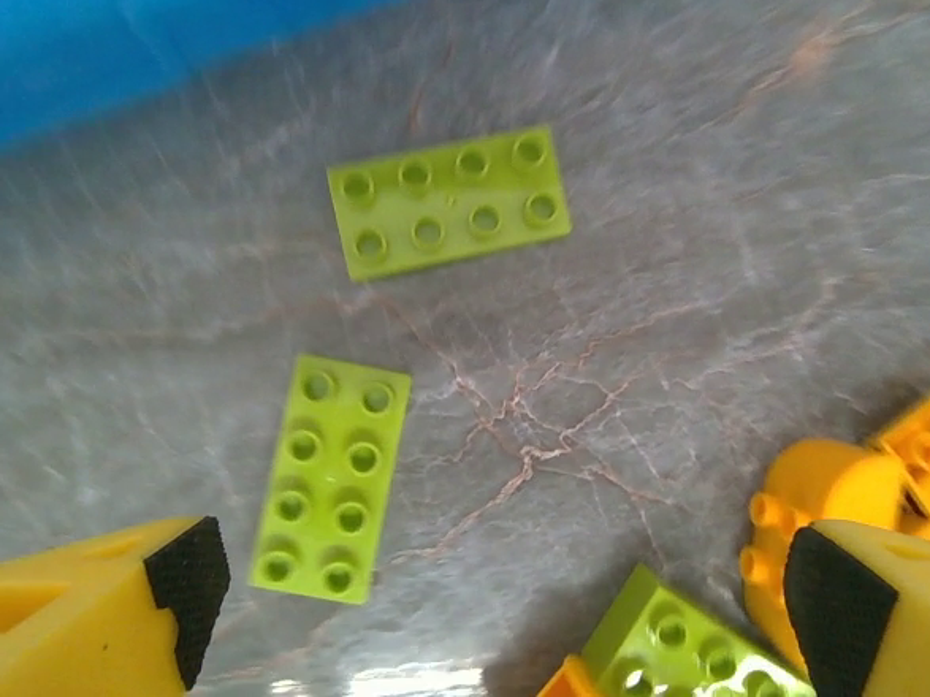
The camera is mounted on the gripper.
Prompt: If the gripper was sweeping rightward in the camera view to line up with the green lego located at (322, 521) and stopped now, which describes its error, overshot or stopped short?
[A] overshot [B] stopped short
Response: A

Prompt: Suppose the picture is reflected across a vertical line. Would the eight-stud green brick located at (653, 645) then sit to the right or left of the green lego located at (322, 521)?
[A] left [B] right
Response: A

